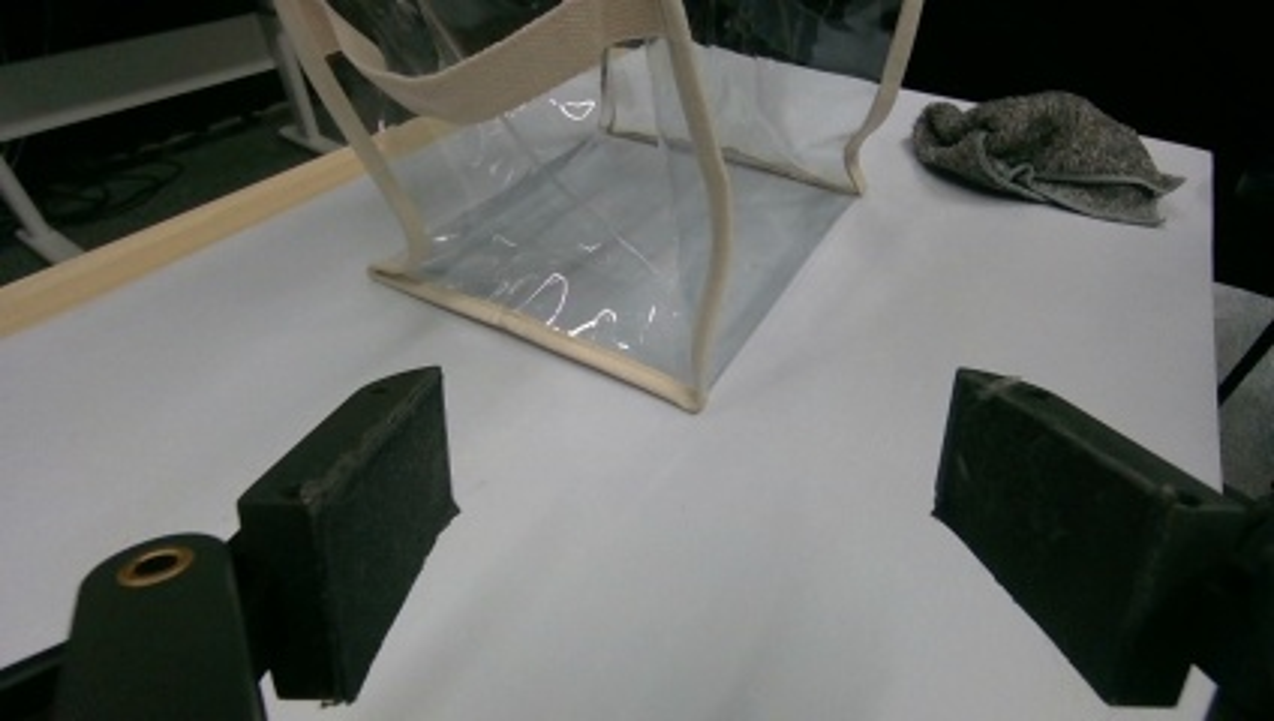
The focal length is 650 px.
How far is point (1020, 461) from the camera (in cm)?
7.6
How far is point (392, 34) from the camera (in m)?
0.266
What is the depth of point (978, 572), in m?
0.238
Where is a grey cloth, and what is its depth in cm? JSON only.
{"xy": [1044, 145], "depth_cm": 44.0}
